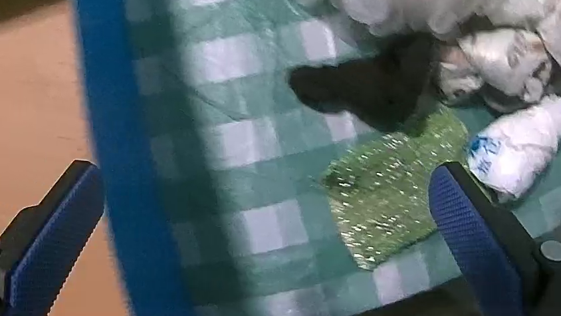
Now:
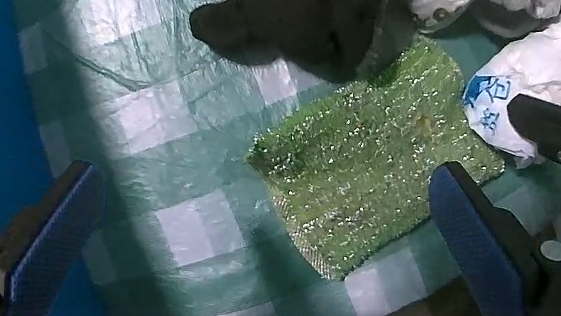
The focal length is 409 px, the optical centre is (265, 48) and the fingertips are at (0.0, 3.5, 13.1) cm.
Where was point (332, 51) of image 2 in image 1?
[388, 110]
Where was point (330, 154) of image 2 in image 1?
[377, 179]
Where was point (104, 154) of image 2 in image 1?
[206, 165]
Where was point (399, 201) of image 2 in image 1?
[419, 215]
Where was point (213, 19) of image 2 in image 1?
[307, 78]
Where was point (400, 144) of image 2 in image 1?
[423, 177]
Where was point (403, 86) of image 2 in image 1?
[428, 138]
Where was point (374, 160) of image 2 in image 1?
[405, 185]
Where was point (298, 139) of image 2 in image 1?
[359, 166]
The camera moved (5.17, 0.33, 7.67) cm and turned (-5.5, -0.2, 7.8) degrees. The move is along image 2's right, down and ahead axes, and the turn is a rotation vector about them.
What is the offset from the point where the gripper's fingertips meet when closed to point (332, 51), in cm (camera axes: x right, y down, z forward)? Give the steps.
Match in image 1: (388, 110)
Lens distortion: too large to triangulate
Depth ≈ 16.7 cm
Right of the camera = (x - centre x) * depth / focal length = (332 - 265) * 16.7 / 409 = 2.7 cm
Down from the camera = (y - centre y) * depth / focal length = (51 - 48) * 16.7 / 409 = 0.1 cm
From the fingertips = (right, down, depth) - fingertips = (2.7, 0.1, 16.7) - (0.0, 3.5, 13.1) = (2.7, -3.4, 3.6) cm
Between the fingers? no
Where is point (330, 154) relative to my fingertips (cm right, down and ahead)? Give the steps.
Match in image 1: (377, 179)
Lens distortion: too large to triangulate
Depth ≈ 17.0 cm
Right of the camera = (x - centre x) * depth / focal length = (330 - 265) * 17.0 / 409 = 2.7 cm
Down from the camera = (y - centre y) * depth / focal length = (154 - 48) * 17.0 / 409 = 4.4 cm
From the fingertips = (right, down, depth) - fingertips = (2.7, 4.4, 17.0) - (0.0, 3.5, 13.1) = (2.7, 0.9, 3.9) cm
Between the fingers? no
